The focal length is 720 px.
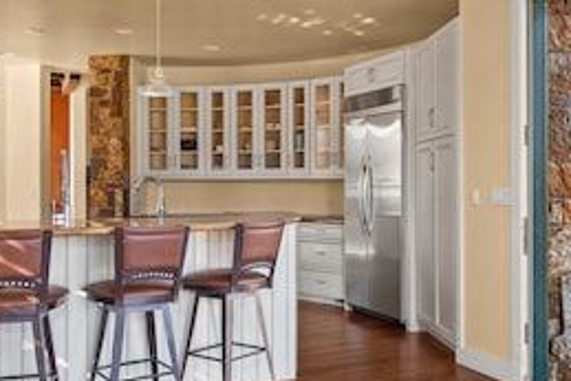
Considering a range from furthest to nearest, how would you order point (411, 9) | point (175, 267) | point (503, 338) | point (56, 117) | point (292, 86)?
point (56, 117)
point (292, 86)
point (411, 9)
point (503, 338)
point (175, 267)

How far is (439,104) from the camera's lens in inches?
209

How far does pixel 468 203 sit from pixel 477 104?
66 centimetres

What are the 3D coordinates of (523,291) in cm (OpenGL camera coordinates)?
(142, -60, -414)

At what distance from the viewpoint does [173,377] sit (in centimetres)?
406

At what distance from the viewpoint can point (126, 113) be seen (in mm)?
7982

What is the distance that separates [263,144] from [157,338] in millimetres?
4100

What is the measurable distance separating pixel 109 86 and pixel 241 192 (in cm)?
185

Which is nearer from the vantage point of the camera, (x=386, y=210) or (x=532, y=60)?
(x=532, y=60)

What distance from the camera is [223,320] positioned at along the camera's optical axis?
3873 mm

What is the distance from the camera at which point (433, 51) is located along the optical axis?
547 cm

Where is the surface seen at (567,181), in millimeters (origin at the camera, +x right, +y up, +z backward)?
(1720, 53, -4203)

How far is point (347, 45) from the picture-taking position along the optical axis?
7293 mm

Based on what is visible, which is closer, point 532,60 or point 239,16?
point 532,60

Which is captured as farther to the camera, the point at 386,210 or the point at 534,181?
the point at 386,210

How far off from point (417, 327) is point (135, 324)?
9.01 ft

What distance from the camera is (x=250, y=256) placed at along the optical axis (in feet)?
12.7

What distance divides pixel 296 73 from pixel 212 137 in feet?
3.87

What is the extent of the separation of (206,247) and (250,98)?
398cm

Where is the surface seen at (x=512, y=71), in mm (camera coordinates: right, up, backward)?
(1364, 713, -4175)

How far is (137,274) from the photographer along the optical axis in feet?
11.5

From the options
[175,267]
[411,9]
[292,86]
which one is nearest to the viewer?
[175,267]

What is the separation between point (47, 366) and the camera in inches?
145
